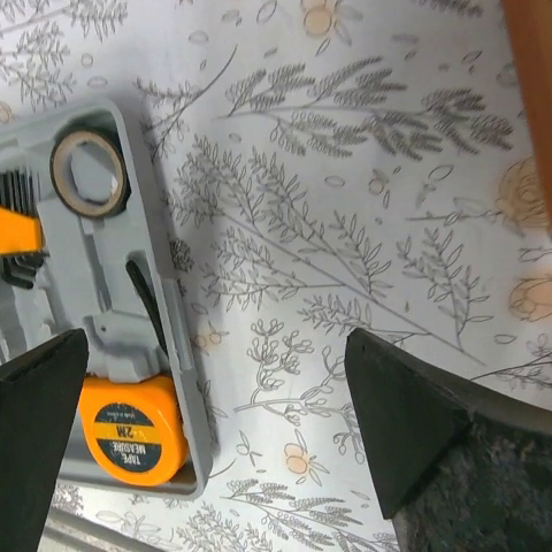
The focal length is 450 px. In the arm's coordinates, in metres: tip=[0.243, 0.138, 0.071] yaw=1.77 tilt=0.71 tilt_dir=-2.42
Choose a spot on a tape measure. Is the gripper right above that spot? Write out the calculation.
Tape measure: pixel (132, 422)
Going straight down, the gripper lands at: (273, 284)
Offset right in the image ≈ -0.063 m
Offset up in the image ≈ -0.072 m
Image right, in the arm's axes = (cos(yaw), sin(yaw)) = (cos(1.77), sin(1.77)) = (-0.198, 0.980)
Image up, in the arm's axes = (-sin(yaw), cos(yaw)) = (-0.980, -0.198)
Move = offset right × image right + offset up × image up = -0.063 × (-0.198, 0.980) + (-0.072) × (-0.980, -0.198) = (0.083, -0.047) m
Goal = tip + move = (0.243, 0.138) + (0.083, -0.047) = (0.326, 0.091) m
Length of the move = √(0.083² + (-0.047)²) = 0.095 m
Lined up (within 0.02 m)? 0.095 ≥ 0.02, so no
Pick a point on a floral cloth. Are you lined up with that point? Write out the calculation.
Floral cloth: pixel (339, 143)
Going straight down, the gripper lands at: (273, 284)
Offset right in the image ≈ 0.026 m
Offset up in the image ≈ 0.063 m
Image right, in the arm's axes = (cos(yaw), sin(yaw)) = (cos(1.77), sin(1.77)) = (-0.198, 0.980)
Image up, in the arm's axes = (-sin(yaw), cos(yaw)) = (-0.980, -0.198)
Move = offset right × image right + offset up × image up = 0.026 × (-0.198, 0.980) + 0.063 × (-0.980, -0.198) = (-0.067, 0.013) m
Goal = tip + move = (0.243, 0.138) + (-0.067, 0.013) = (0.176, 0.151) m
Length of the move = √((-0.067)² + 0.013²) = 0.068 m
Lined up (within 0.02 m)? 0.068 ≥ 0.02, so no
